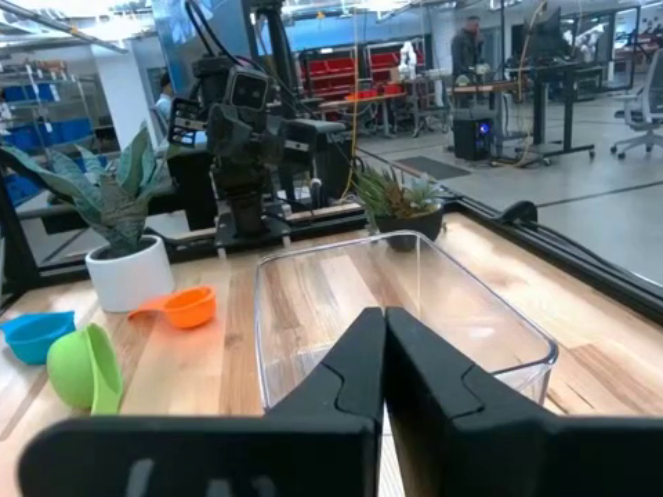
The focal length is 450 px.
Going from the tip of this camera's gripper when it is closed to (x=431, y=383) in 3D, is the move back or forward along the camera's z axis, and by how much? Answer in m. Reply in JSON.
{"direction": "back", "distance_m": 0.041}

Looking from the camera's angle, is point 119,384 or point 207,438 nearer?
point 207,438

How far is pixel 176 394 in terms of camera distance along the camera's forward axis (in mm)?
398

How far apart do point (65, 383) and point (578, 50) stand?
5.43 metres

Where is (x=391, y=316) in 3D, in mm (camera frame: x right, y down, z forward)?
(13, 15, 98)

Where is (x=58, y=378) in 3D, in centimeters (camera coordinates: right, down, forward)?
(-22.8, 10.9, 37.6)

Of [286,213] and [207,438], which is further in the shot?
[286,213]

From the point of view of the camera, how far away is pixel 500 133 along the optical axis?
4.95 m

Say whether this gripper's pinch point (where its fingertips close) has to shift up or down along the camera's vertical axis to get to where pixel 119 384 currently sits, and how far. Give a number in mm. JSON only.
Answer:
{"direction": "down", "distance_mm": 107}

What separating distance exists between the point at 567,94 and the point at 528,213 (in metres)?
4.84

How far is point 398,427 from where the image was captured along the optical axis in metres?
0.09

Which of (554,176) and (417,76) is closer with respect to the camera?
(554,176)

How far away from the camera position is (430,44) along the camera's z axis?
4693 mm

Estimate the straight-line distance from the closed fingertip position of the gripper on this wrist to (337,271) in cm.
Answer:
50.4

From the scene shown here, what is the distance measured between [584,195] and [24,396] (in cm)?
402.7

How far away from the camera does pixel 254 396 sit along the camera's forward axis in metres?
0.38

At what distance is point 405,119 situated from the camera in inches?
198.16

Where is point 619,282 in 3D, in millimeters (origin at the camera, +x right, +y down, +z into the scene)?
(296, 35, 450)

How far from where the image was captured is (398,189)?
2.022 ft

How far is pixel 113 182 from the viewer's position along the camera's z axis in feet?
1.83

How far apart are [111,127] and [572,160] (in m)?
4.91

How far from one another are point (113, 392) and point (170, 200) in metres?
0.79

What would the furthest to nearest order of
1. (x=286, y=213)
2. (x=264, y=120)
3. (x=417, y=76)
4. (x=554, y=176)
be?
(x=417, y=76)
(x=554, y=176)
(x=286, y=213)
(x=264, y=120)

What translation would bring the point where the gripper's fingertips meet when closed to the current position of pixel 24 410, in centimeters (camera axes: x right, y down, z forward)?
(-29.1, 12.8, 29.7)

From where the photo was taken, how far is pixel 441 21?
4.61 meters

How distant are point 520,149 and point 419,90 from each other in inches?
51.92

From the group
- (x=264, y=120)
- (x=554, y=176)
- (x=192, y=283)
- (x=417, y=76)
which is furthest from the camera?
(x=417, y=76)
